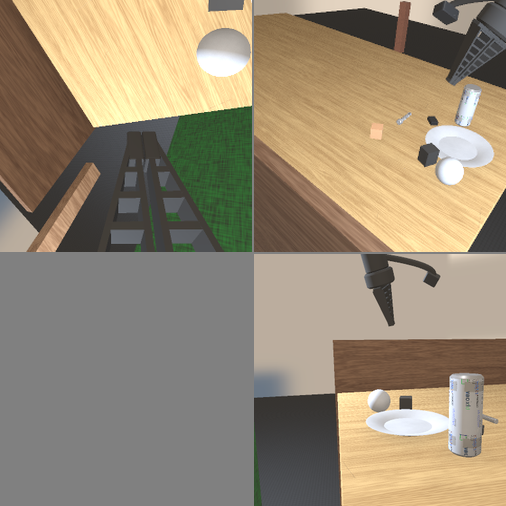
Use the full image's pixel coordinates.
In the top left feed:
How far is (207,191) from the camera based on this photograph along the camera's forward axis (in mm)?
728

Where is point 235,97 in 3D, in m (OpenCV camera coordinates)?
(0.181, -0.051, 0.376)

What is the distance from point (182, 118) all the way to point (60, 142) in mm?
695

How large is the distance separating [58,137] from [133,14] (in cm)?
31.8

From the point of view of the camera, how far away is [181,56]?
14.23 inches

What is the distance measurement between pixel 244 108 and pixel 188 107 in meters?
0.613

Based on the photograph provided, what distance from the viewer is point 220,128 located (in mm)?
902

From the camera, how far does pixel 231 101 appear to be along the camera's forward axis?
38.4 centimetres

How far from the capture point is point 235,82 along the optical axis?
0.359 meters

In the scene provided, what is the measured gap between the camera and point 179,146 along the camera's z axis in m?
0.930

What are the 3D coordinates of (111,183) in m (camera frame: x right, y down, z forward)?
(-0.146, 0.530, 2.237)

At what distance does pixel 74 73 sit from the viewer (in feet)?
1.594

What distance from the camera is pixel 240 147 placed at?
2.597 feet
